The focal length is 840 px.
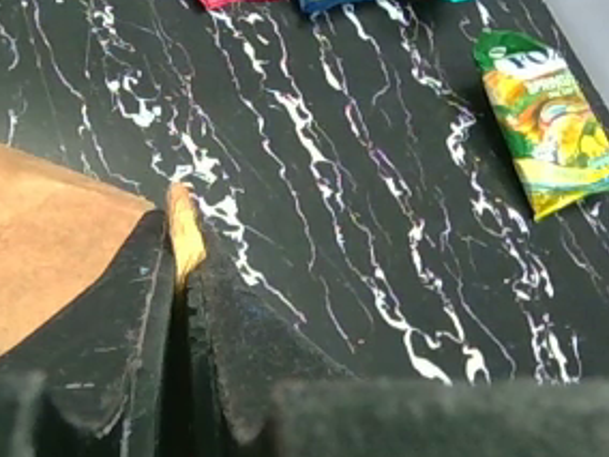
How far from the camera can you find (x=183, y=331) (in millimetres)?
118

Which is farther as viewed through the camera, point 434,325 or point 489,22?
point 489,22

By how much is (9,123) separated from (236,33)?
210mm

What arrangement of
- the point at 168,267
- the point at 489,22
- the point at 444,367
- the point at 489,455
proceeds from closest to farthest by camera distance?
the point at 489,455, the point at 168,267, the point at 444,367, the point at 489,22

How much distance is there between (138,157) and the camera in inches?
21.11

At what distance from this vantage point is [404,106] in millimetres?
705

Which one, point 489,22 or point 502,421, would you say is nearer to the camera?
point 502,421

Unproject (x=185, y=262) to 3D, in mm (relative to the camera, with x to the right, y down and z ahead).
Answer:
(-17, 5, 121)

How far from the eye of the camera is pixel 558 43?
2.904ft

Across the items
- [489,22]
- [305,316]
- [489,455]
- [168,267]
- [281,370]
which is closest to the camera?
[489,455]

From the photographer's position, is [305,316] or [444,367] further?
[444,367]

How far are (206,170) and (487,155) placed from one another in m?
0.28

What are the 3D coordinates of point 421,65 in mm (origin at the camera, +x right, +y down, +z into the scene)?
(101, -143, 743)

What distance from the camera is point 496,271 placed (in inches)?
26.75

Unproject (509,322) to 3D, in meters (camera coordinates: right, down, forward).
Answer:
(0.150, 0.068, 0.661)

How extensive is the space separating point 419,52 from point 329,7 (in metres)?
0.10

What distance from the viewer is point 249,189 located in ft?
1.89

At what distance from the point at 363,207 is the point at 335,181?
2.8 centimetres

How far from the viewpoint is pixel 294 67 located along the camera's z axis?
0.65 m

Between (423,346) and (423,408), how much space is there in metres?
0.58

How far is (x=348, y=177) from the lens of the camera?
63.4 centimetres

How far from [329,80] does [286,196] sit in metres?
0.12

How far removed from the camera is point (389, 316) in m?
0.60
